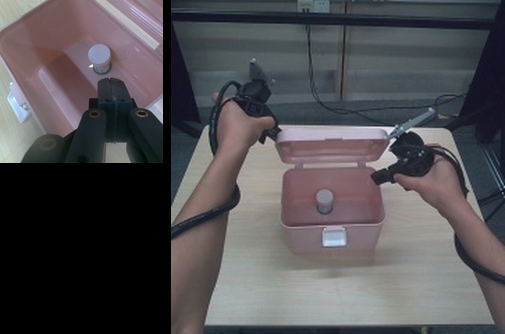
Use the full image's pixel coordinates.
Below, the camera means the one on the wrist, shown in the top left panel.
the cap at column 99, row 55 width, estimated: 4 cm
